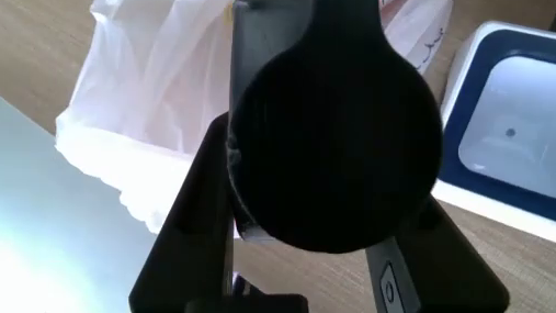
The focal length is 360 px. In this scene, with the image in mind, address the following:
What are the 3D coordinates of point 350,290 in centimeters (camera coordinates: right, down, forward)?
(5.5, 10.3, 28.4)

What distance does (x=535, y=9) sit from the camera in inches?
9.38

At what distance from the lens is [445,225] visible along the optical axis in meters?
0.086

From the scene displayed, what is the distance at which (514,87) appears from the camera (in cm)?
19.0

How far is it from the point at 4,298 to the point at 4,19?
1510mm

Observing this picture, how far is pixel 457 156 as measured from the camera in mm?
205

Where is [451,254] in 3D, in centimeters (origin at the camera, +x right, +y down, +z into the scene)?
(3.7, 2.1, 7.9)

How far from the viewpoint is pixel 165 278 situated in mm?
72

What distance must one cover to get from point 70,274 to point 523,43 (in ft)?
5.066

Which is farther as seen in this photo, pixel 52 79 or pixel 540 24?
pixel 52 79

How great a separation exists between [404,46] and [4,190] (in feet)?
5.649

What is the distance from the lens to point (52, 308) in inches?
53.24

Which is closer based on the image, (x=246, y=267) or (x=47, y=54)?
(x=246, y=267)

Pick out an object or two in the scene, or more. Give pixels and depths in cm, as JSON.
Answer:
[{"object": "bag", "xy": [155, 89], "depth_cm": 28.6}]

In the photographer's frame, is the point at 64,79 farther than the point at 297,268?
Yes

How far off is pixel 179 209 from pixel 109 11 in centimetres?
23.0

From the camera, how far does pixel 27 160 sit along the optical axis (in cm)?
138.1

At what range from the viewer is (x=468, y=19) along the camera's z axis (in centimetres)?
25.0
